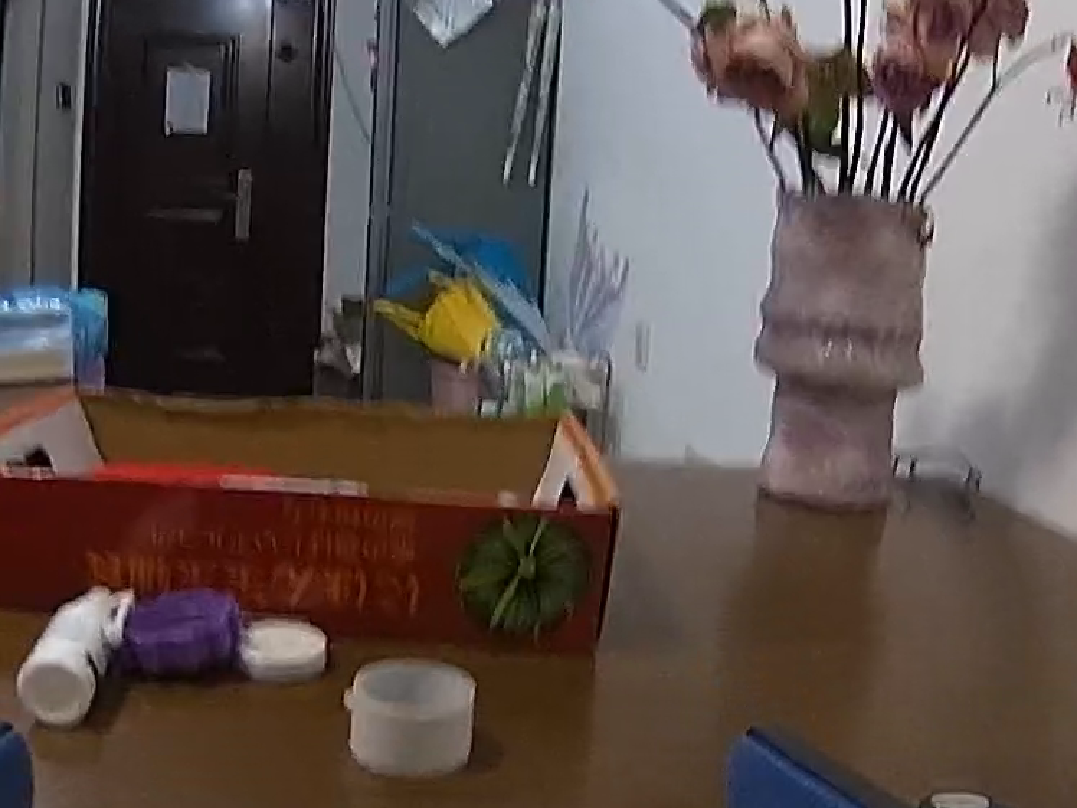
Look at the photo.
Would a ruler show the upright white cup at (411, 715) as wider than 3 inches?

no

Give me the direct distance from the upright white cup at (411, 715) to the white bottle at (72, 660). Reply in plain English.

The distance separating the upright white cup at (411, 715) and the white bottle at (72, 660) is roughly 5.0 inches.

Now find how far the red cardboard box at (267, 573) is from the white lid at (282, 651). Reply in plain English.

The vector from the white lid at (282, 651) to the red cardboard box at (267, 573) has a length of 1.7 inches.

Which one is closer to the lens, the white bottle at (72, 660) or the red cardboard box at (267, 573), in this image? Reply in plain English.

Between the red cardboard box at (267, 573) and the white bottle at (72, 660), the nearer to the camera turns out to be the white bottle.

